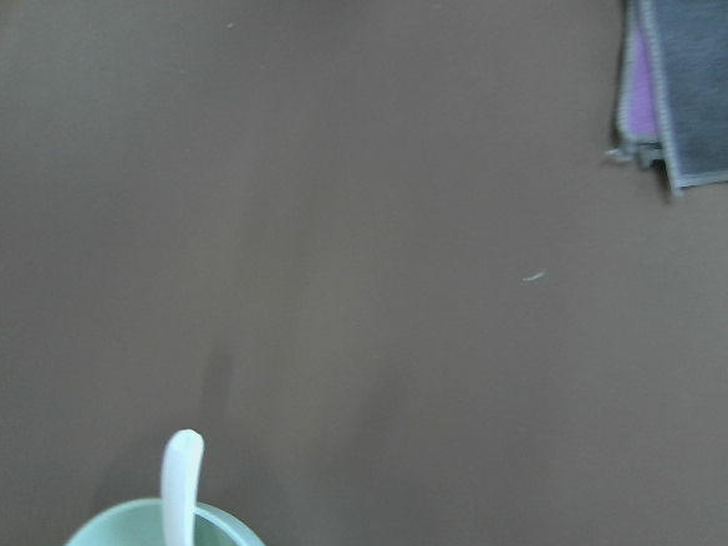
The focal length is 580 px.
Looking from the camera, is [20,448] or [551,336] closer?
[551,336]

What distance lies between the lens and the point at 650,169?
309mm

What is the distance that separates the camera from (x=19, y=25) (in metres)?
0.438

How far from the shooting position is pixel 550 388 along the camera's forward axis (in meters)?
0.300

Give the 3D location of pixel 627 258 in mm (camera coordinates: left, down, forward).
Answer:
(-139, -8, 303)

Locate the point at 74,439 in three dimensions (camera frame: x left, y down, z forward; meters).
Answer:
(0.181, 0.104, 0.359)

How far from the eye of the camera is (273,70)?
0.376 metres

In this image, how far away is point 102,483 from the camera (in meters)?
0.349

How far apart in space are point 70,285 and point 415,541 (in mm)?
270

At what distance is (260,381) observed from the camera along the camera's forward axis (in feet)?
1.107

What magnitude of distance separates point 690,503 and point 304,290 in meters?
0.226

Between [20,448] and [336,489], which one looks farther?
[20,448]

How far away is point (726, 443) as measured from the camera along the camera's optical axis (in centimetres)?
27.7

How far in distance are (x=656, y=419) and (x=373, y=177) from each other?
0.199 m

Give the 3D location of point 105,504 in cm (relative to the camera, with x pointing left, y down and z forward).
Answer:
(15.6, 13.9, 34.6)

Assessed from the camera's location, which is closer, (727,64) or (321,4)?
(727,64)

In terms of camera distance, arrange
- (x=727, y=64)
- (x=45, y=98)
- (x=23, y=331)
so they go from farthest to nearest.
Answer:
(x=45, y=98) → (x=23, y=331) → (x=727, y=64)

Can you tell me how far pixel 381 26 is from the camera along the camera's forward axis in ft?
1.192

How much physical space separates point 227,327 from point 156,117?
0.516 ft

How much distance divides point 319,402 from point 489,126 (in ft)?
0.614

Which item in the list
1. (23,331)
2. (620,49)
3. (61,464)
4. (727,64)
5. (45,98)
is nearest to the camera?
(727,64)

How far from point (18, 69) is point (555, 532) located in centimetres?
47.6

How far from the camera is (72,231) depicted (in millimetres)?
389
